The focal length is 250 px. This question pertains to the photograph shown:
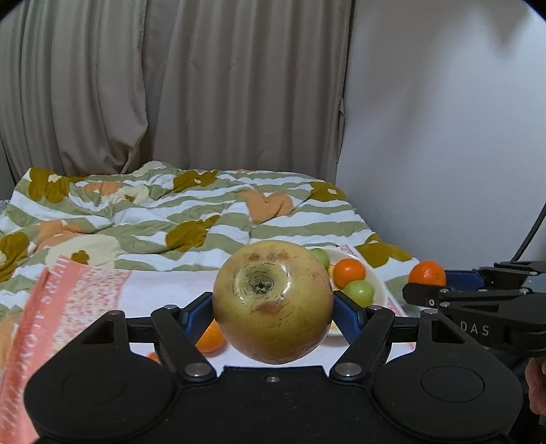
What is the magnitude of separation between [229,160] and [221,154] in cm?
6.5

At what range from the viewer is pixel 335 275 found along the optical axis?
1.432 ft

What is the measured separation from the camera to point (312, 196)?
116.4 centimetres

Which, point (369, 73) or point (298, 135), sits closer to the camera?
point (369, 73)

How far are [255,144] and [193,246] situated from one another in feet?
2.947

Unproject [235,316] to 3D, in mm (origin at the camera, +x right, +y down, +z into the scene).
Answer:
(-18, 37, 116)

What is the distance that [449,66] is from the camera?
22.97 inches

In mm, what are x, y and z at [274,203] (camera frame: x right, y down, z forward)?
(6, -140, 1030)

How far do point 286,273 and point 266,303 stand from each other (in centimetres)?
1.7

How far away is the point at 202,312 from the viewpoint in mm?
120

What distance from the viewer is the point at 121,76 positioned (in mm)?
902

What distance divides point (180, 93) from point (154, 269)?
98.0cm

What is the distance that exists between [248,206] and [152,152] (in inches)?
30.52

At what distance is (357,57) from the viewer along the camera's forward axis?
3.526 ft

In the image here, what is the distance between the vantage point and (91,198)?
0.861 meters

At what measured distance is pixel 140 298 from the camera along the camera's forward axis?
14.66 inches

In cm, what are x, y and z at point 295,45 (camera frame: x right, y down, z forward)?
(12.0, -106.8, 111.2)

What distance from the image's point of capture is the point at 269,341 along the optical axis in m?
0.112

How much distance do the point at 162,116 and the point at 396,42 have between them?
4.042 ft

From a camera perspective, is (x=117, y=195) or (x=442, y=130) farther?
(x=117, y=195)

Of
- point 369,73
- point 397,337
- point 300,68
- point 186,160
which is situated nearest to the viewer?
point 397,337

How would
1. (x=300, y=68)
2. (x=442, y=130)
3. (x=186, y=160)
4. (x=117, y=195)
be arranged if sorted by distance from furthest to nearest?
(x=186, y=160), (x=300, y=68), (x=117, y=195), (x=442, y=130)

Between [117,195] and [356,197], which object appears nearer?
[117,195]
